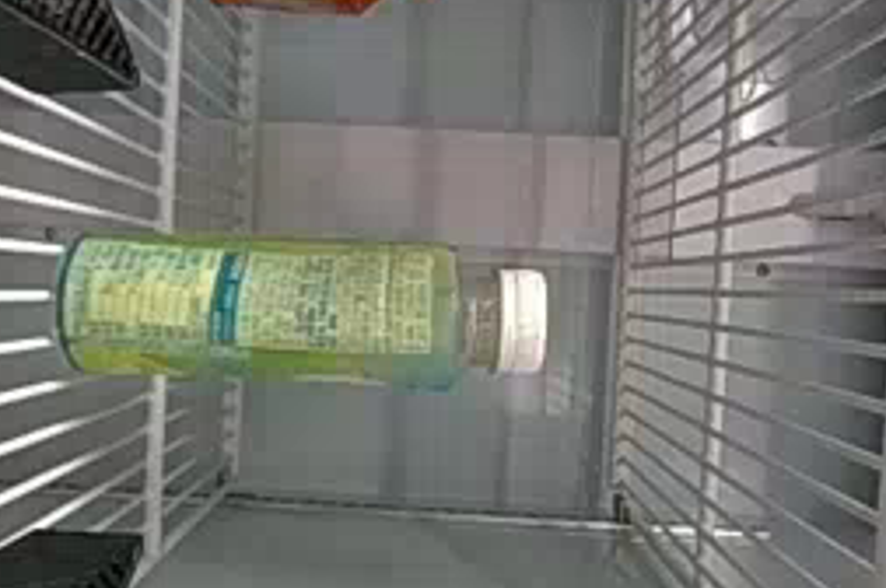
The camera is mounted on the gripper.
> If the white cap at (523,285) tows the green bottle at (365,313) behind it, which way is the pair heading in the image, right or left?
Right.
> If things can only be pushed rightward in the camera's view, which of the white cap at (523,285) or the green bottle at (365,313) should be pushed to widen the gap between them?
The white cap.
